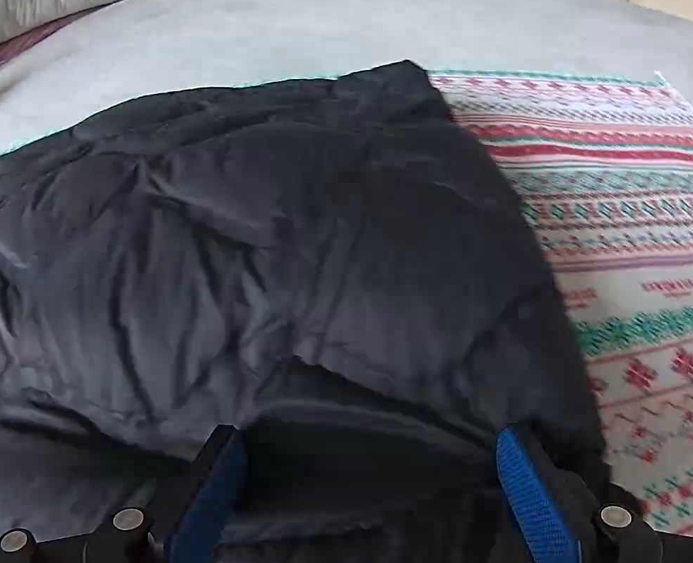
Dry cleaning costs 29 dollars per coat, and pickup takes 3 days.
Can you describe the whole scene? A black, wrinkled, padded item that looks like a jacket is spread out and fills most of the view. Under it is a white cloth with red and green patterned bands, and a plain pale grey surface lies beyond. Two black gripper fingers with blue pads reach in from the bottom edge.
What is the distance between the camera and pixel x=436, y=287? Reply in plain English. The camera is 12.3 centimeters from pixel x=436, y=287.
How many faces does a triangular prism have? A triangular prism has five faces.
Tell me if the point at x=371, y=11 is beyond 40 centimeters from the camera. (Y/N) Y.
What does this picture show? A dark, puffy piece of quilted fabric, probably a jacket, lies on a patterned cloth in front of a gripper with two blue-padded fingers.
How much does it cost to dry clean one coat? It costs 29 dollars per coat.
